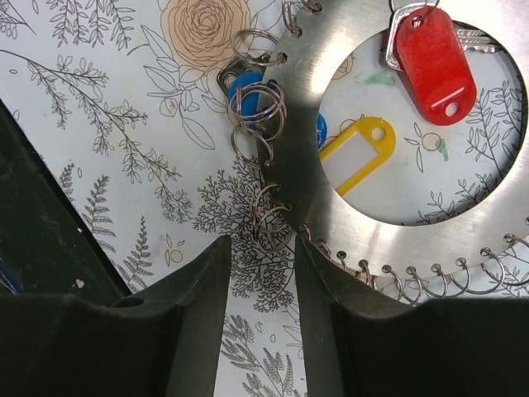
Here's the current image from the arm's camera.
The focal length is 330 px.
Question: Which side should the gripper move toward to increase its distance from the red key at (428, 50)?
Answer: left

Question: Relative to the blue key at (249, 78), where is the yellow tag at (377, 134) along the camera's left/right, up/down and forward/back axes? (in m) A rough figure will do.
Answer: right: 0.06 m, down: 0.02 m, forward: 0.00 m

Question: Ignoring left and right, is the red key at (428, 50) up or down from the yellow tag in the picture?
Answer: up

